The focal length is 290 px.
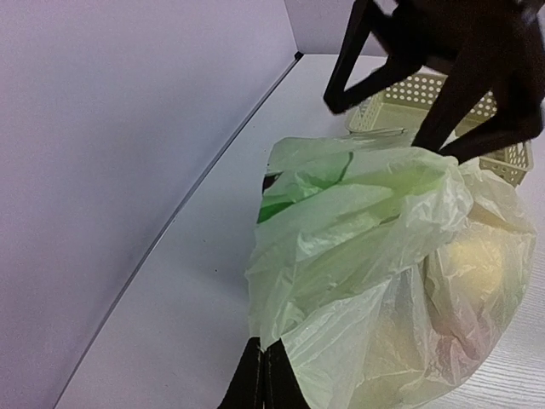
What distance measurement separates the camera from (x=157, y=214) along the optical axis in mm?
521

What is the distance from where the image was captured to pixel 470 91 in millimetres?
93

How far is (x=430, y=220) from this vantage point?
9.9 centimetres

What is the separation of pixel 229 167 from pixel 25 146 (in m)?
0.379

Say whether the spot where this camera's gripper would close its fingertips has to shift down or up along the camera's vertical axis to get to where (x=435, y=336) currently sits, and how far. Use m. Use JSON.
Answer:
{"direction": "down", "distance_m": 0.082}

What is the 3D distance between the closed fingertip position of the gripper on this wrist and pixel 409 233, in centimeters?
6.8

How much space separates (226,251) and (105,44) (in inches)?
14.80

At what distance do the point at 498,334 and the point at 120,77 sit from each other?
1.911ft

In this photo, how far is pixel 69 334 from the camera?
0.382m

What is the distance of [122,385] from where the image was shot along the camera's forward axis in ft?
1.128

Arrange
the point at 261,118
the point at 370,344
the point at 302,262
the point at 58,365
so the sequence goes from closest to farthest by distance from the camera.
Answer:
the point at 302,262 < the point at 370,344 < the point at 58,365 < the point at 261,118

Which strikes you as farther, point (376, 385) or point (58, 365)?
point (58, 365)

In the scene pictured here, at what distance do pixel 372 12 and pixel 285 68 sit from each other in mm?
729

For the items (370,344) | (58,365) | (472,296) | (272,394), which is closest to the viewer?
(272,394)

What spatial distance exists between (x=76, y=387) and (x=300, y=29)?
1.041 metres

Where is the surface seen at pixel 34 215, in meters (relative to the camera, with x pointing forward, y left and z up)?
(0.316, 0.320, -0.022)

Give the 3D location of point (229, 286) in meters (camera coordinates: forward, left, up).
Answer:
(0.409, 0.051, -0.127)

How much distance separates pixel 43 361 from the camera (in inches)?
13.17

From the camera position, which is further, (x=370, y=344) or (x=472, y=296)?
(x=370, y=344)

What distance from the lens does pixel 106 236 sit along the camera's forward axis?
1.411 ft

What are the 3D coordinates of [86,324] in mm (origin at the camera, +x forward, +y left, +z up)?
(412, 313, -219)

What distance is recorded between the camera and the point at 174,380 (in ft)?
1.103

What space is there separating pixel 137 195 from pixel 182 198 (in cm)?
11.2

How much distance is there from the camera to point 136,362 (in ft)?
1.199

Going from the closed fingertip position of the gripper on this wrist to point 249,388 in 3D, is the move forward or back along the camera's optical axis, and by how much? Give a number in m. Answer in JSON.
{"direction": "back", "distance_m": 0.029}

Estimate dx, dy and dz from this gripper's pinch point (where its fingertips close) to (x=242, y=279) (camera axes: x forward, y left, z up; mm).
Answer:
(318, 32, -64)

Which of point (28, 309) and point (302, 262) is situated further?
point (28, 309)
